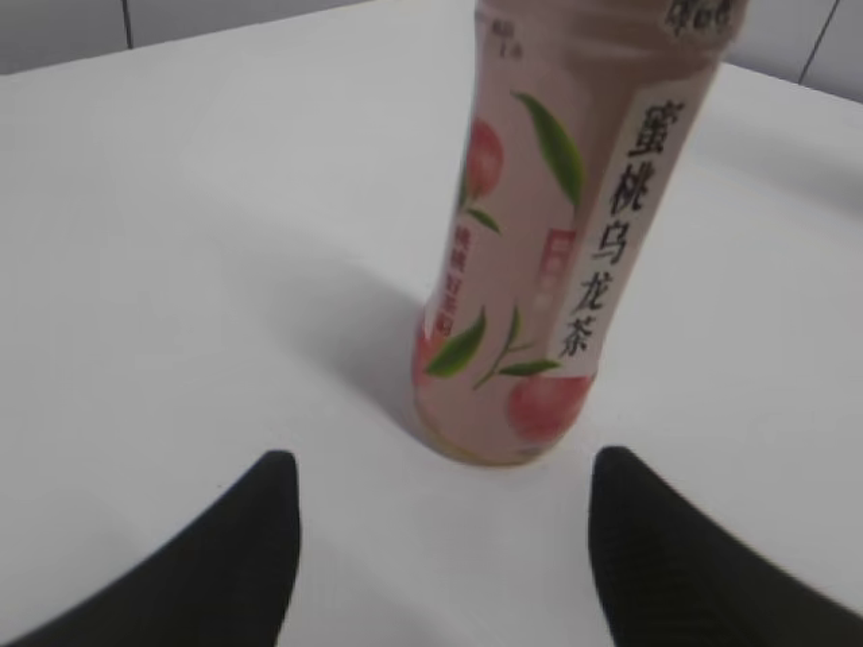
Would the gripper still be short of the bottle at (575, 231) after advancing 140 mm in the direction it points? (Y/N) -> N
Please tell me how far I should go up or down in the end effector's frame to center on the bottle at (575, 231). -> up 31 mm
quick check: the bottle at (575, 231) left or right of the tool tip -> right
